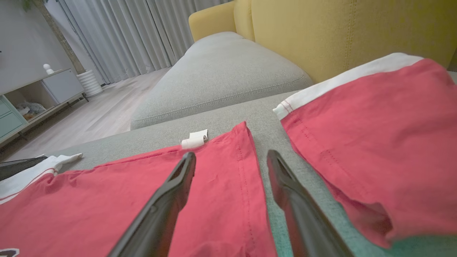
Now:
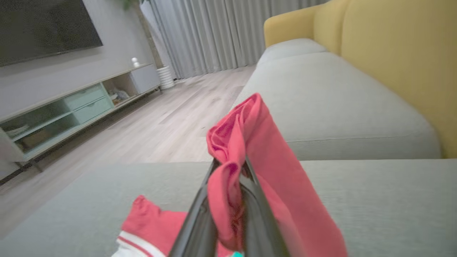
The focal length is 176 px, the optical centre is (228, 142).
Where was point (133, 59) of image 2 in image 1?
[45, 65]
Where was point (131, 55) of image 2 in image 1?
[42, 61]
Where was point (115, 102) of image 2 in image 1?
[27, 117]
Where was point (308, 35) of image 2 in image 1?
[231, 29]
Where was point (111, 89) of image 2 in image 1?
[20, 102]
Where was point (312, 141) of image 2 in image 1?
[214, 101]
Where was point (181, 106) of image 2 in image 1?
[111, 110]
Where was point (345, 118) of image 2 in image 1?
[240, 78]
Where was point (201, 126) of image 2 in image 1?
hidden
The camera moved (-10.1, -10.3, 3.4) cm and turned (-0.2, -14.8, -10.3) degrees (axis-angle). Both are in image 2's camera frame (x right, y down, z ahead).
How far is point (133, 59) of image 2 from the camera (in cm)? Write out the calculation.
In image 1: (45, 65)
Lens distortion: too large to triangulate
Depth by eye ≈ 260.2 cm
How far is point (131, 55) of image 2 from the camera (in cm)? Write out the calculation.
In image 1: (42, 61)
Lens distortion: too large to triangulate
Depth by eye ≈ 273.6 cm
